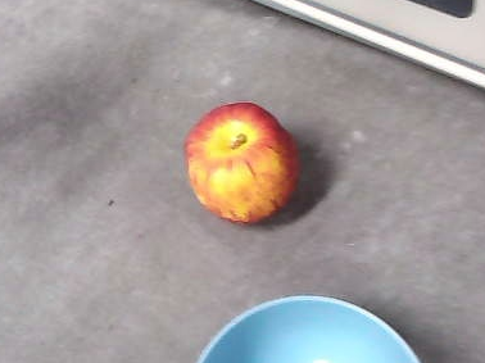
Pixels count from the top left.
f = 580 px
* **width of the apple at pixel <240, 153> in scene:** 7.6 centimeters
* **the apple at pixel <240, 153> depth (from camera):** 35.2 centimeters
